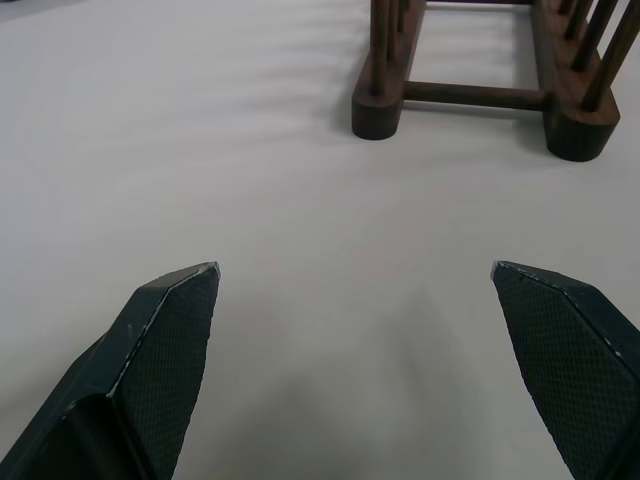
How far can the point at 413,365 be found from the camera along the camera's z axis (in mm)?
120

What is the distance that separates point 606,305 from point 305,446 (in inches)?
3.14

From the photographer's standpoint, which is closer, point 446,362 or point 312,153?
point 446,362

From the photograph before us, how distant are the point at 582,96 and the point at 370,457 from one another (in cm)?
18.6

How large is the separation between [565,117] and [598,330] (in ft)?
0.484

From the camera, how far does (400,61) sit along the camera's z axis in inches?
8.63

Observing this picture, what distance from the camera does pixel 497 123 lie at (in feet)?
0.675

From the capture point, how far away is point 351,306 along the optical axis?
0.135 metres

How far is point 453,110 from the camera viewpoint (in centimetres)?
21.5

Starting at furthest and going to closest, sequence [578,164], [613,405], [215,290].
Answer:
[578,164] > [215,290] > [613,405]

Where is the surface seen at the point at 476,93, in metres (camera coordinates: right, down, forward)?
(0.081, -0.078, 0.204)

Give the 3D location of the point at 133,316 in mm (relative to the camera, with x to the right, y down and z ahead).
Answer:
(-32, 13, 67)

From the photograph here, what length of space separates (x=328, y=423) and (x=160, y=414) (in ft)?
0.189

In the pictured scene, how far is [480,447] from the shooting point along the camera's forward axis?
102mm

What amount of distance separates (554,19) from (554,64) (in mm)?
65

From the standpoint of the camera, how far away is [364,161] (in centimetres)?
19.1

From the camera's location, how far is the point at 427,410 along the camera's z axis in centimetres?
11.1

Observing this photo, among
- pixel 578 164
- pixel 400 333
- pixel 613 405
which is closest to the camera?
pixel 613 405

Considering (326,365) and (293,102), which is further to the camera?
(293,102)

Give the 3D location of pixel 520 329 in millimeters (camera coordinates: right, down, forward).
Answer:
(46, 20, 90)

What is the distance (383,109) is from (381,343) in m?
0.117

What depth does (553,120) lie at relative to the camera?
187mm

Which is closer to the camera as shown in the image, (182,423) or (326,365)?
(182,423)
